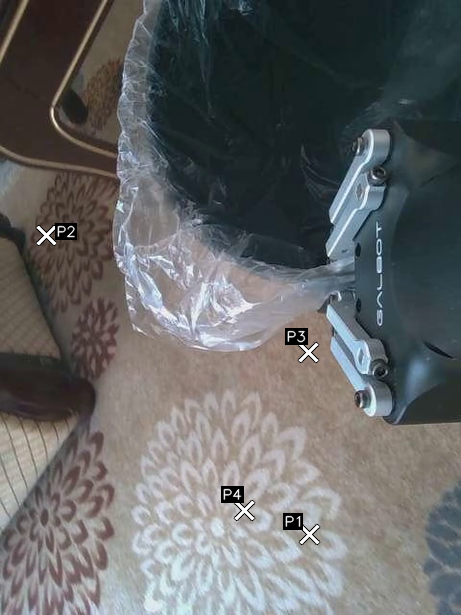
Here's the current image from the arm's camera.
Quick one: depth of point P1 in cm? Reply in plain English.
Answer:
It's 55.0 cm away.
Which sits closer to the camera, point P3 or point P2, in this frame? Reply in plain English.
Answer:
Closer: point P3
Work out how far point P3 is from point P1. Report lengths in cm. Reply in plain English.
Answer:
26.7 cm or so.
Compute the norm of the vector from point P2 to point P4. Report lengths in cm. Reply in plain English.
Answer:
My estimate is 114.8 cm.
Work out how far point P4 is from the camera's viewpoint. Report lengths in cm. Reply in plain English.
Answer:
About 62.5 cm.
